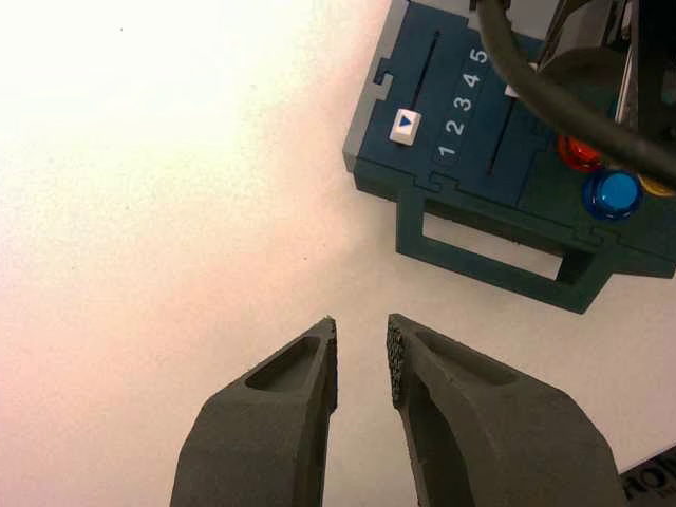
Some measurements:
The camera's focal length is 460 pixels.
**dist the point at (21, 431) to the point at (626, 443), in centimeters? Tell me briefly.**
Roughly 50.7 centimeters in a straight line.

**Check whether the distance from the camera to the point at (517, 350) is below 20 centimeters. Yes or no?**
no

**Which one is more distant from the lens: the point at (626, 443) or the point at (209, 427)? Tell me briefly.**
Farther: the point at (626, 443)

**From this vantage point, how far off is the point at (21, 431), in centimeters? Tell me briefly.**
Approximately 39.5 centimeters.

**With the point at (515, 60) as zero, what's the depth of the point at (12, 337), in centimeters? Tell me briefly.**
About 29.2 centimeters.

**I need to know if the point at (95, 273) is closer than 90 centimeters to the camera. Yes or no?**
yes

